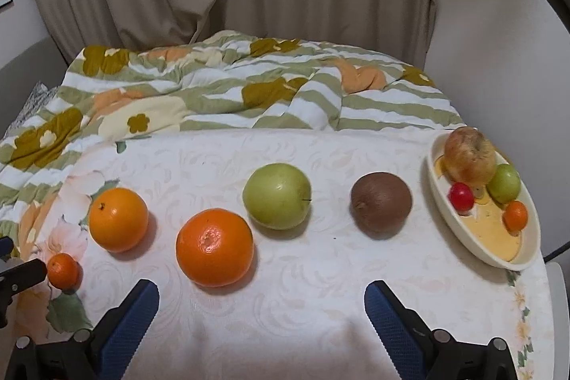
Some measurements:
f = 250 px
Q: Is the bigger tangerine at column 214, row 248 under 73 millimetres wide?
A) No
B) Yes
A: B) Yes
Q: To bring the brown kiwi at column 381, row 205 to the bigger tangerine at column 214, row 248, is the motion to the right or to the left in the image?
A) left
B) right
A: A) left
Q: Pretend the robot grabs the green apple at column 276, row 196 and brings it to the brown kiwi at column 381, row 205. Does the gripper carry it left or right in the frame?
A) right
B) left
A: A) right
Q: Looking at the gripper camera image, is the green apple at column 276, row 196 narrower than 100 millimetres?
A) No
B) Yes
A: B) Yes
